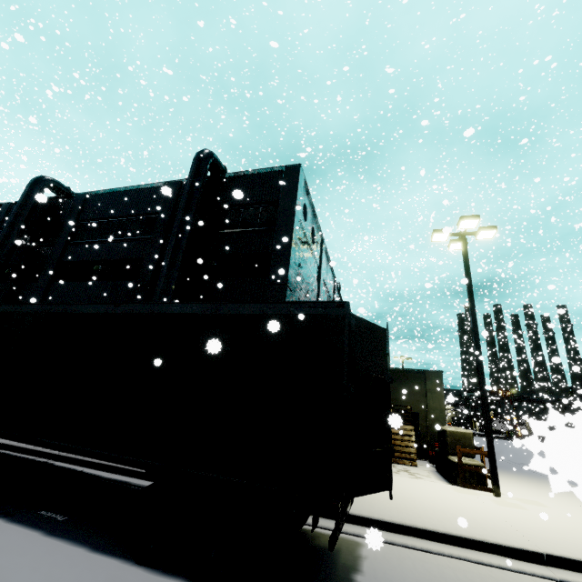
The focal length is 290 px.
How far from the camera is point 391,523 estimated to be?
6117 millimetres

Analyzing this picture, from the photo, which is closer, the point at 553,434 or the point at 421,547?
the point at 553,434

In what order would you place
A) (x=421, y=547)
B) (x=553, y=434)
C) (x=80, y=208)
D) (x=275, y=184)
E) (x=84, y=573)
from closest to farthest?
1. (x=553, y=434)
2. (x=84, y=573)
3. (x=421, y=547)
4. (x=275, y=184)
5. (x=80, y=208)

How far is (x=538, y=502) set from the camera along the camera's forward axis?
360 inches

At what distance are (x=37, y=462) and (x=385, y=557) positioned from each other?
959 cm

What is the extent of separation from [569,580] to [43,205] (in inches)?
1250

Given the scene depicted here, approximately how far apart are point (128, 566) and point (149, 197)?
1968cm

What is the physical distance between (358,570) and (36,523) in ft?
18.2

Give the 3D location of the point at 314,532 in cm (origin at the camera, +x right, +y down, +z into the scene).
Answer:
(47, 486, 586)

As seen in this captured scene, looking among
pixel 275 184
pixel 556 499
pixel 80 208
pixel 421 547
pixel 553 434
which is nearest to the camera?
pixel 553 434

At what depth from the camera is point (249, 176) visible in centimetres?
1769

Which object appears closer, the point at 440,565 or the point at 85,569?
the point at 85,569

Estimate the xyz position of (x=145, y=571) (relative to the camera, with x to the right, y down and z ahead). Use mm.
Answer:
(-2009, 3886, 4031)

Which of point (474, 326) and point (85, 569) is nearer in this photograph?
point (85, 569)

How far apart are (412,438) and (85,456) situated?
583 inches

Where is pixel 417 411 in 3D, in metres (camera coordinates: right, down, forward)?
(7.72, 7.33, 17.70)

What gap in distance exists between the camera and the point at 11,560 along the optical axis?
3975mm

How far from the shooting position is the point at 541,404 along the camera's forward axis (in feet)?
242

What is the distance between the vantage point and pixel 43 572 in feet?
12.5

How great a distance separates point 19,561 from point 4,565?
0.52 feet

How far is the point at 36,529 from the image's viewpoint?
15.9 feet

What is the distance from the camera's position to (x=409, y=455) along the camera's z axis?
570 inches

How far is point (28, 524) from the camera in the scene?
4992mm
